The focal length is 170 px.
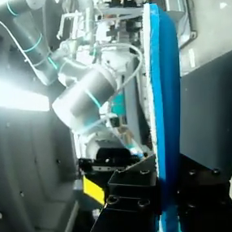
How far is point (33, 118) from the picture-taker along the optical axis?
4001mm

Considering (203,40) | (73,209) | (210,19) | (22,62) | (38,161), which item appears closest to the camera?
(210,19)

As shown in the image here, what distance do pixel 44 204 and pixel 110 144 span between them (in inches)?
172.96

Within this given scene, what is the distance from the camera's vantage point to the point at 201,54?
1466 millimetres

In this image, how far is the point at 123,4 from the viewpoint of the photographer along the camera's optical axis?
1.972 meters

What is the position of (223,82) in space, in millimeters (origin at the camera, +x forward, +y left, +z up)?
(230, -169, 52)

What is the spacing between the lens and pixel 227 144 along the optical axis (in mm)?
236

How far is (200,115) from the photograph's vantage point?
32.1 cm

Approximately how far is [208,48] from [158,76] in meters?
1.618

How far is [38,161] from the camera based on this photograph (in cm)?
394.5

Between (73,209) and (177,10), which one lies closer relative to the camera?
(177,10)

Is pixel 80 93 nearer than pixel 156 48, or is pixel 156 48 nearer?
pixel 156 48

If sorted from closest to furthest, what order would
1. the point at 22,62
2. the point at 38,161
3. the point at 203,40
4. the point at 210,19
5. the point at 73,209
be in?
the point at 210,19 < the point at 203,40 < the point at 22,62 < the point at 38,161 < the point at 73,209

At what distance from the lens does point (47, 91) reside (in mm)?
4375

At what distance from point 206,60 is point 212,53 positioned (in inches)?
4.81

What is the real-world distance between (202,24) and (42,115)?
4.289 metres

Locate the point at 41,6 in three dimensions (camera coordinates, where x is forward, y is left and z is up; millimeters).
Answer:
(389, 241, 292)

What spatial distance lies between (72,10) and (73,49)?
412.2 cm

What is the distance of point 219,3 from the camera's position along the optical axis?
3.309ft

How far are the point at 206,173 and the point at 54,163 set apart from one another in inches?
203.63

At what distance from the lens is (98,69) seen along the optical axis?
1.398 ft

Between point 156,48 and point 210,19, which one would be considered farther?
point 210,19

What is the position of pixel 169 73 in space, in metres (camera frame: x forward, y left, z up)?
(0.068, -0.022, 0.018)
